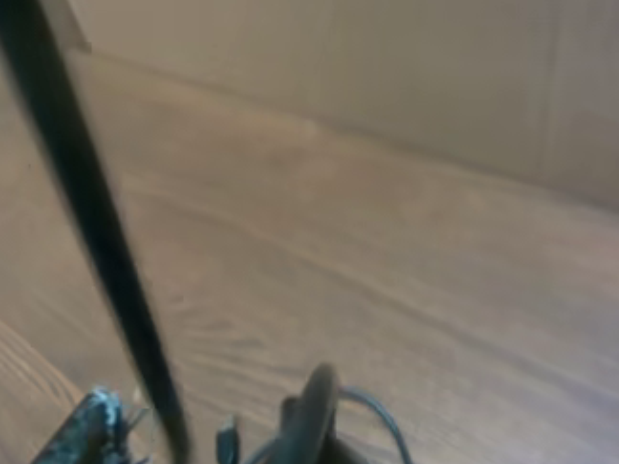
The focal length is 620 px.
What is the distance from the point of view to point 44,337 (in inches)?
22.12

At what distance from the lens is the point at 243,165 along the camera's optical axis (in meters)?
0.671

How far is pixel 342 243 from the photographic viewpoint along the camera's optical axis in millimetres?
575

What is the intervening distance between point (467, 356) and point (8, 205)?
1.773 feet

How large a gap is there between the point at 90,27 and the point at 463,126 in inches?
22.65

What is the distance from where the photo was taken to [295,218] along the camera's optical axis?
60.5 centimetres

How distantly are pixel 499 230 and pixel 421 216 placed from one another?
65 mm

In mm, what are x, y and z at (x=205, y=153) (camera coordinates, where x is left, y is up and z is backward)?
(120, 90, -696)

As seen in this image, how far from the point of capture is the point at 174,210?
0.643 m

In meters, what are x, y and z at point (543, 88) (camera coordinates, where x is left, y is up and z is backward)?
(-0.178, 0.112, -0.508)

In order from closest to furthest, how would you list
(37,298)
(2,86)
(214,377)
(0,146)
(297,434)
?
(297,434) < (214,377) < (37,298) < (0,146) < (2,86)

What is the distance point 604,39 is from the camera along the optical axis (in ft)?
1.490

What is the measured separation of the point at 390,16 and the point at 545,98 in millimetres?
141

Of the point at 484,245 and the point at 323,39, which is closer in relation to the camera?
the point at 484,245

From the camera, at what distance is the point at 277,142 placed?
2.244 ft

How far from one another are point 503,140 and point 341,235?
0.163 metres

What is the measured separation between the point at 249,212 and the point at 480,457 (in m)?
0.302

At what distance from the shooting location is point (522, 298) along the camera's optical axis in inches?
19.99

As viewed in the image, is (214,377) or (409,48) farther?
(409,48)

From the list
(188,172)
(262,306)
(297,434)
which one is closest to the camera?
(297,434)

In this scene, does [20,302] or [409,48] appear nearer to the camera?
[409,48]

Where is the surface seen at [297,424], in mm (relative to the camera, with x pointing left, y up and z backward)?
(2, -25, -84)

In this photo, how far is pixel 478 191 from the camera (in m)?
0.586
